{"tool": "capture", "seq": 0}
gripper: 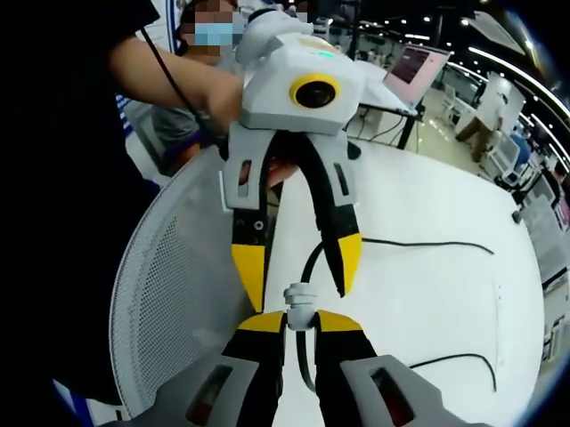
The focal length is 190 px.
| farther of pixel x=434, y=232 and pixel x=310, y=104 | Pixel x=434, y=232 |
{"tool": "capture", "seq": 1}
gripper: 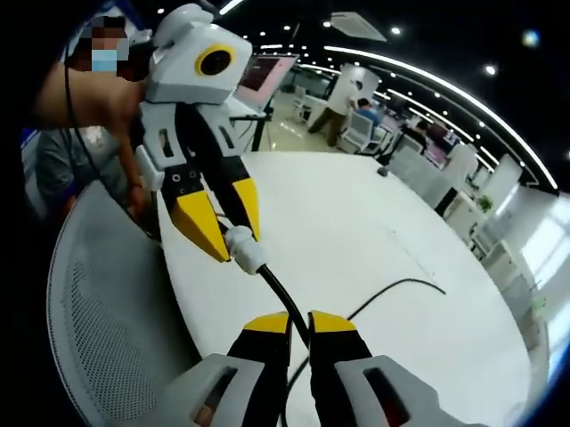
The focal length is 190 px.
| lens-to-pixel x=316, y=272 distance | 0.365 meters |
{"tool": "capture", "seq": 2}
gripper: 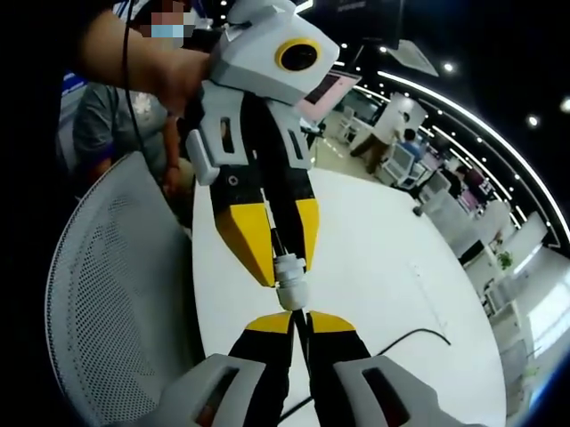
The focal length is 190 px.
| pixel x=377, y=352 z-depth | 0.274 meters |
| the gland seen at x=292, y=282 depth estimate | 0.106 meters |
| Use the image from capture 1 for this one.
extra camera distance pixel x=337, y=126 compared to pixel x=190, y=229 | 3.042 meters |
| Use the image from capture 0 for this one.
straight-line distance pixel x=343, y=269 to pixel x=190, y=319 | 0.216 meters |
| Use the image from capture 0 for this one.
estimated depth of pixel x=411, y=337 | 0.233 meters |
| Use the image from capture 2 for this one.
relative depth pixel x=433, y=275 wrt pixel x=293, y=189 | 0.416 meters |
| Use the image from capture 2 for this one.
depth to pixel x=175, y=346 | 0.176 meters |
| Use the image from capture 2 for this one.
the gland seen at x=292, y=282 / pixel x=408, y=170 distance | 2.887 meters |
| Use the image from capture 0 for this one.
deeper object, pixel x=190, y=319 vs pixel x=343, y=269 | Pixel x=190, y=319 |
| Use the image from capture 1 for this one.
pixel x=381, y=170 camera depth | 0.953 meters |
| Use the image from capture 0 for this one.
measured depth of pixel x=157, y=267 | 0.185 meters |
